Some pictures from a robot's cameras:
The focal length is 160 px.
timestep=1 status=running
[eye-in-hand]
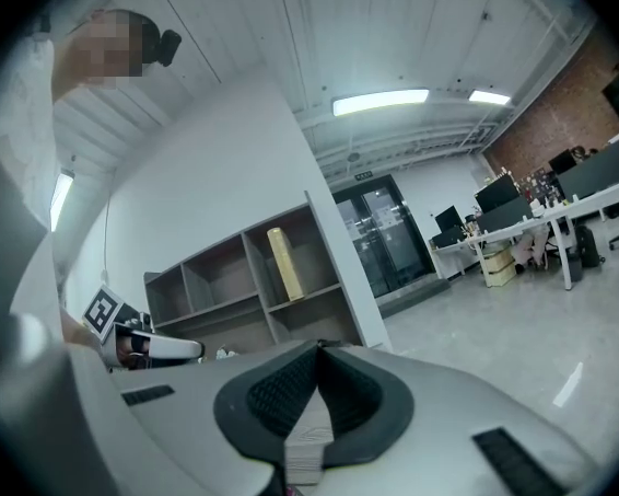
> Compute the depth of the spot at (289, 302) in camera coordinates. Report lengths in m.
0.48
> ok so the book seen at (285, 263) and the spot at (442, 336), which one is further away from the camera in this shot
spot at (442, 336)
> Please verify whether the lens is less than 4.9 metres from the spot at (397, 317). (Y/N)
Y
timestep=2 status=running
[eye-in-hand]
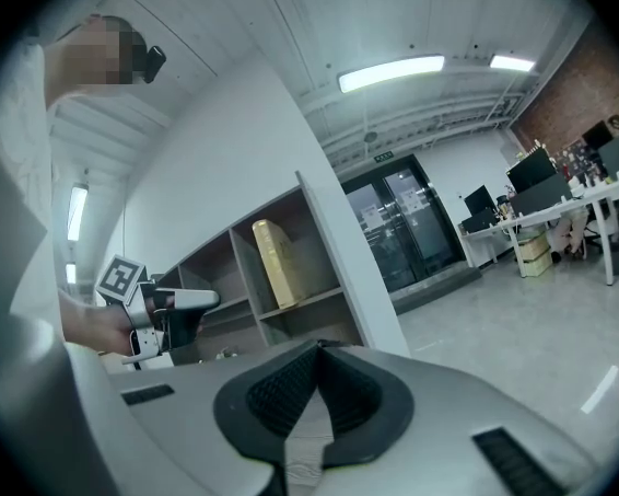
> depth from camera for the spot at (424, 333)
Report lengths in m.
1.64
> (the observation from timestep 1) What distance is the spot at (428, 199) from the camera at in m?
3.12
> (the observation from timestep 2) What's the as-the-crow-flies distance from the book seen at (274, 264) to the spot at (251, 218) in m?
0.18
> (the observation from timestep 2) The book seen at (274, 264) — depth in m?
0.39
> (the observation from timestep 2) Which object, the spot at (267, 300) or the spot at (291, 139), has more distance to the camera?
spot at (291, 139)
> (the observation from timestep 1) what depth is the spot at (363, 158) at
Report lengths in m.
2.94
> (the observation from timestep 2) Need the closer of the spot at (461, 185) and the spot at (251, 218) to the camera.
spot at (251, 218)
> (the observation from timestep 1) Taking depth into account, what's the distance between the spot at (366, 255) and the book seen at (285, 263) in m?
3.13
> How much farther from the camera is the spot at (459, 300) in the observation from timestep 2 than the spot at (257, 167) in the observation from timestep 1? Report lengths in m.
1.05
